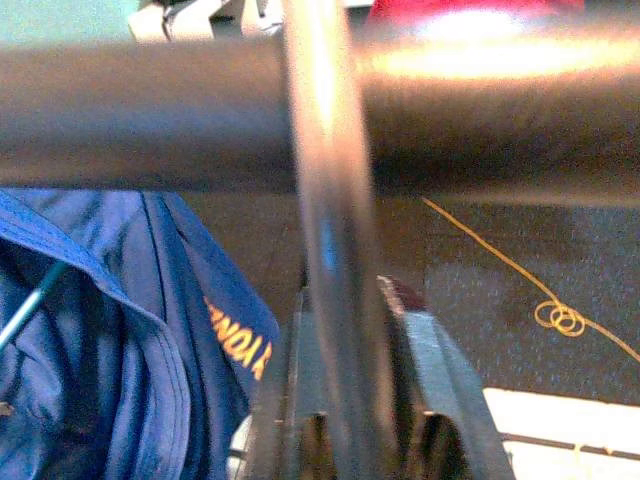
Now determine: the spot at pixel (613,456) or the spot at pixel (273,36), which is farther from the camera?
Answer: The spot at pixel (613,456).
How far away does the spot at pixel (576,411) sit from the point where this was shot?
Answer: 81.2 centimeters.
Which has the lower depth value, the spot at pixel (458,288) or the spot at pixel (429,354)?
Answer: The spot at pixel (429,354).
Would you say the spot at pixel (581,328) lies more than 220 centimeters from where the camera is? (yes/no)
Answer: No.
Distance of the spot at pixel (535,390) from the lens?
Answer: 84.6 centimeters.
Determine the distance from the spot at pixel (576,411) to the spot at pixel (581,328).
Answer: 19.1 centimeters.
